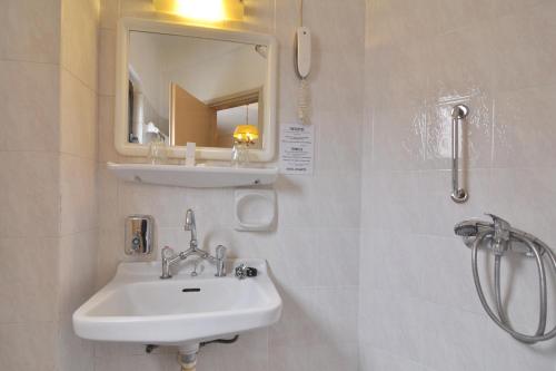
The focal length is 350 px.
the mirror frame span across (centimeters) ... 55.9
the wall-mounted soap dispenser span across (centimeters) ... 9.3
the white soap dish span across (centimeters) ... 17.4
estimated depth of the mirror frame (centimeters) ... 120.8
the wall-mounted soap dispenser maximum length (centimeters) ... 13.1
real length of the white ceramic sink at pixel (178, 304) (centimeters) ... 62.6
